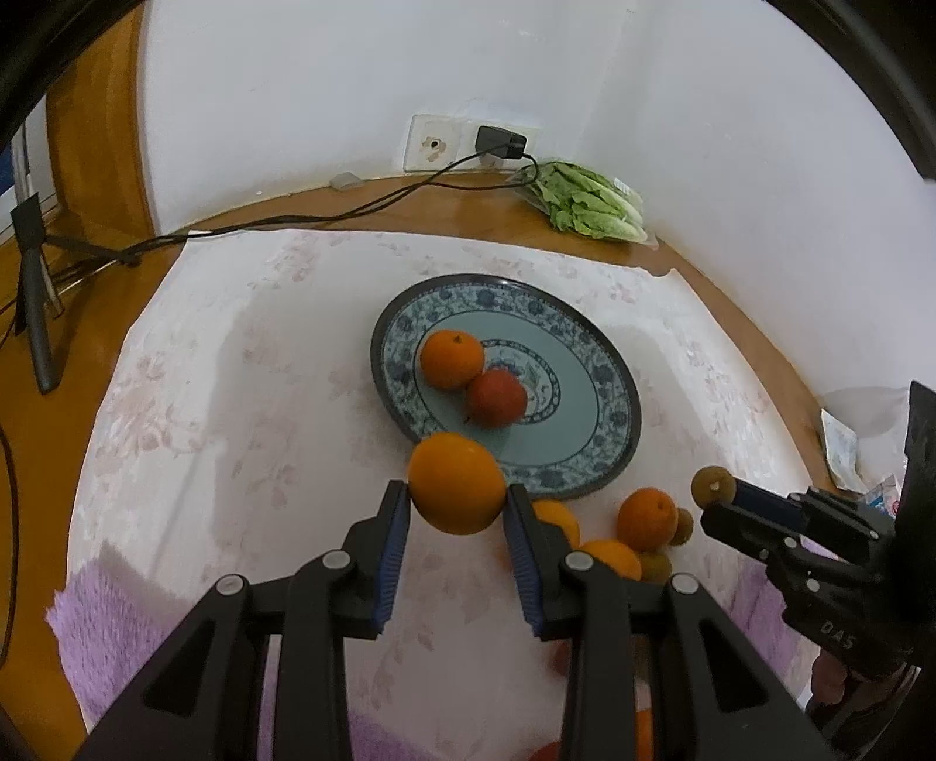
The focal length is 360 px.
Q1. Pushing it away from the image centre, which direction does the pale floral cloth @ (245,437) go: left or right?
A1. left

Q2. If the two were slid sideways, each keeping its distance from the camera, until they overlapped in the picture, which of the red fruit @ (495,400) or the orange @ (456,482) would be partly hidden?
A2. the red fruit

